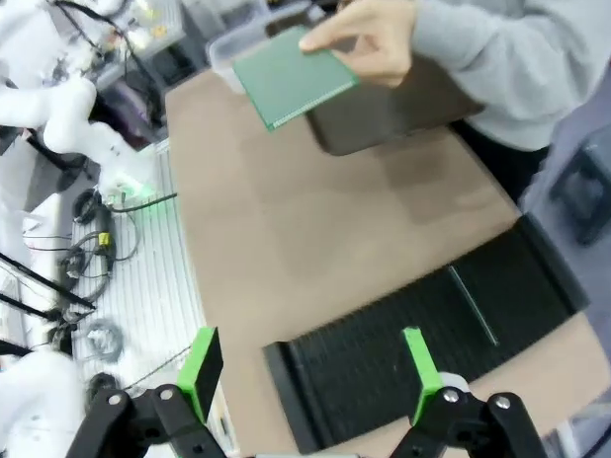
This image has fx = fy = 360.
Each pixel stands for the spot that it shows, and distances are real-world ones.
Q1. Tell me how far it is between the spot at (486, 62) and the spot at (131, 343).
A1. about 94.1 cm

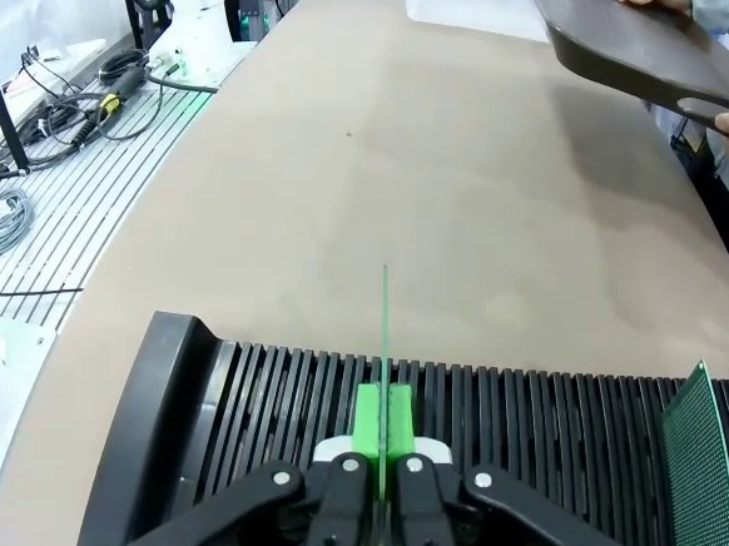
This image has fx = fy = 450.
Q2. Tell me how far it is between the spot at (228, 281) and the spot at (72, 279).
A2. about 33.0 cm

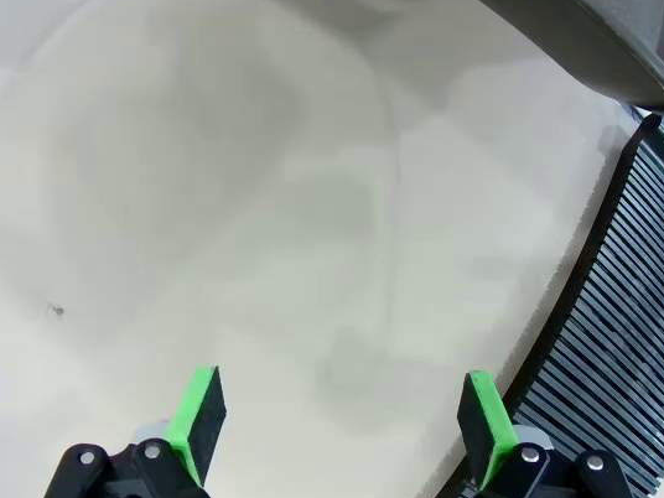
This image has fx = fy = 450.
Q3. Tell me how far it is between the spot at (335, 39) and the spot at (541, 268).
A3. about 22.3 cm

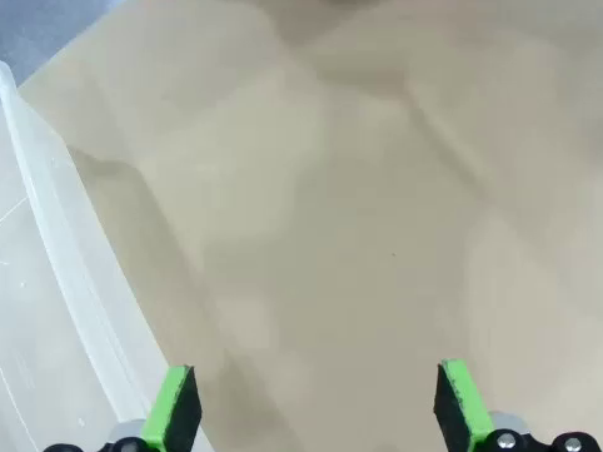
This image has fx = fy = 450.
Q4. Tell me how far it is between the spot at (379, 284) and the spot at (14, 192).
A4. about 27.3 cm

